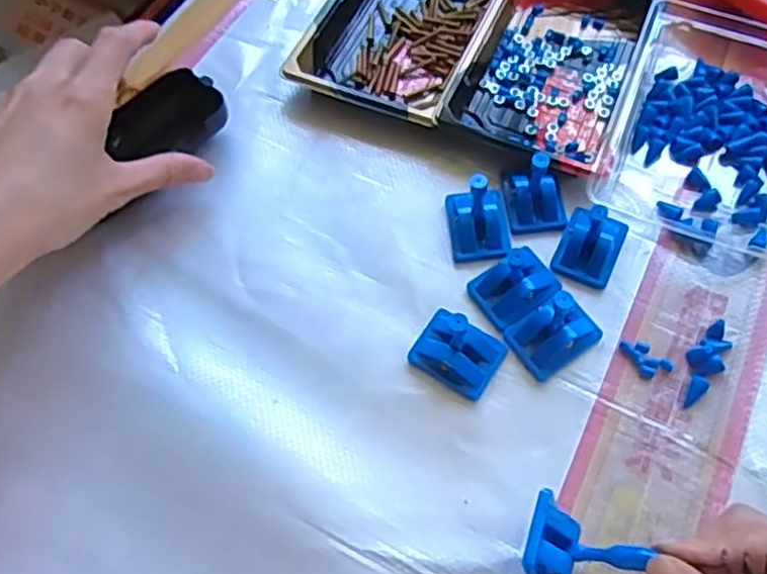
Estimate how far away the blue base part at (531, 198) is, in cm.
40.6
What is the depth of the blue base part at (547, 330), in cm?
37.8
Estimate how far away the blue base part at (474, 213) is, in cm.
39.8
